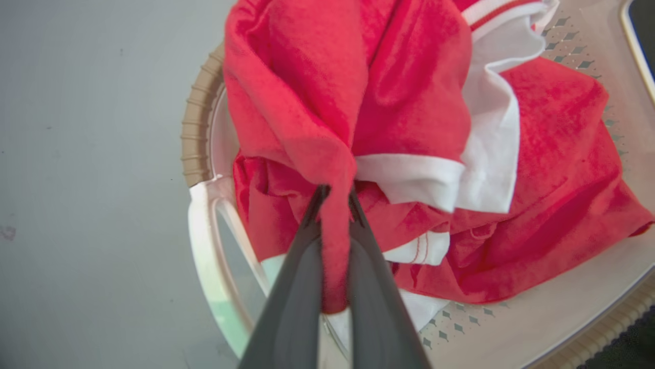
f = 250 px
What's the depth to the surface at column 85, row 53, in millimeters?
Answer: Estimated at 243 mm.
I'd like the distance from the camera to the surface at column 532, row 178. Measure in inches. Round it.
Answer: It's roughly 7 in from the lens.
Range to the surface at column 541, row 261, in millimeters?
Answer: About 159 mm from the camera.
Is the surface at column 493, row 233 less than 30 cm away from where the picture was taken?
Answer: yes
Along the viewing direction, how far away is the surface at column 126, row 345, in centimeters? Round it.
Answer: It's roughly 25 cm from the lens.
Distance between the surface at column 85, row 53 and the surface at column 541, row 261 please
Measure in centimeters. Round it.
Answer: Looks like 44 cm.
